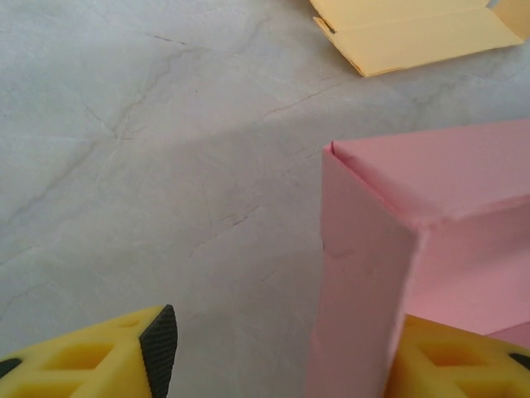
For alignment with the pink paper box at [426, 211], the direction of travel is right.
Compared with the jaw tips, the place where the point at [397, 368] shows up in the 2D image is lower.
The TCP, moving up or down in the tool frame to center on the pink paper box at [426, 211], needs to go 1.9 inches up.
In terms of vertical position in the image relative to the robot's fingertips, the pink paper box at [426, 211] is further up.
